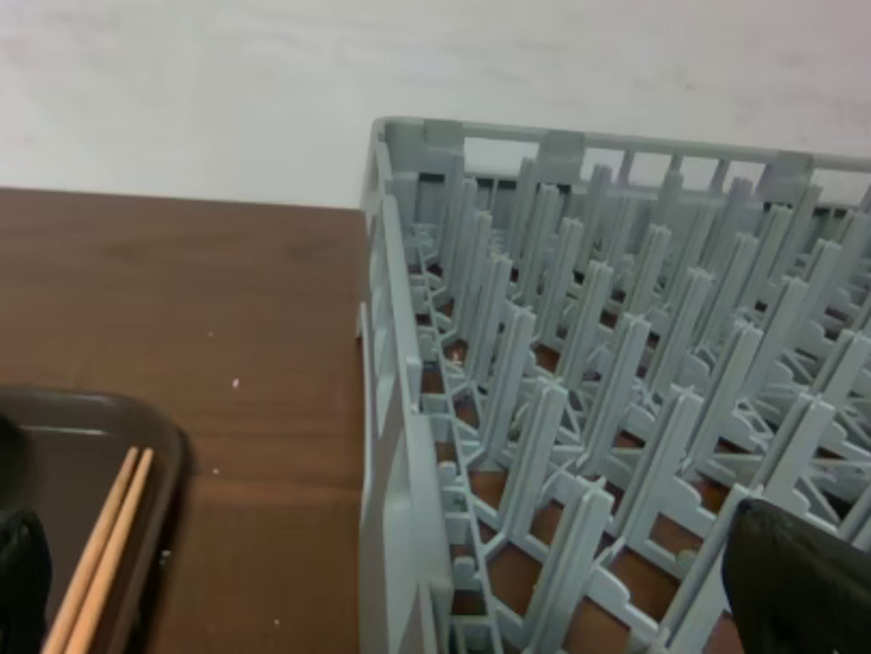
Q1. Is the brown serving tray at (48, 439) farther from the left or right edge of the photo?
[A] right
[B] left
A1. [A]

Q2. From which side should air be blown at the brown serving tray at (48, 439) to move it toward the photo's middle, left or right?
[A] right
[B] left
A2. [B]

